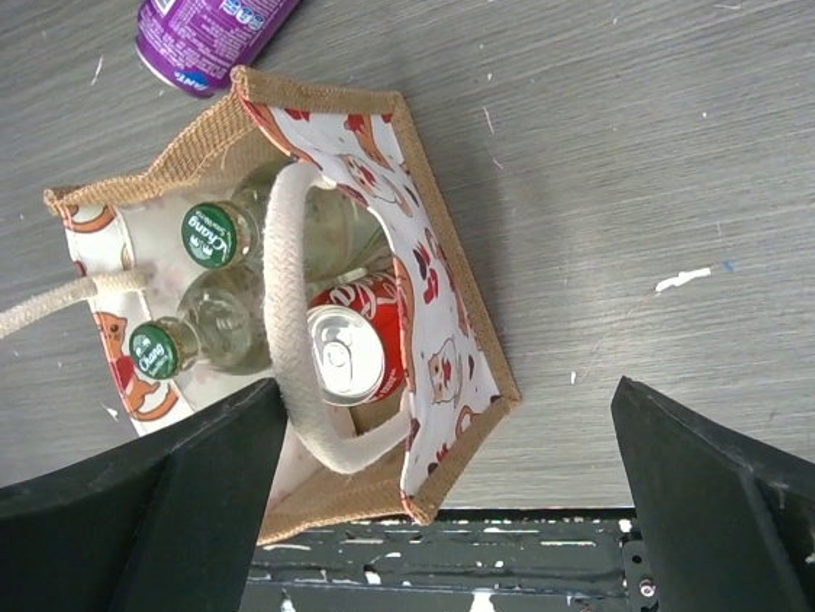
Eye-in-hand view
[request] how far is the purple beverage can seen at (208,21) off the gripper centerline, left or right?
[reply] left: 5.5 inches
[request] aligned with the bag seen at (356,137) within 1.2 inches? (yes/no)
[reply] no
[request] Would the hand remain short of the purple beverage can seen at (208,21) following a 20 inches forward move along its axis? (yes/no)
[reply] no
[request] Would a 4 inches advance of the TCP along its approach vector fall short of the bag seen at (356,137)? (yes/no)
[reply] yes
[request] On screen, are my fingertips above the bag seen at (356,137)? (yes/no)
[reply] no
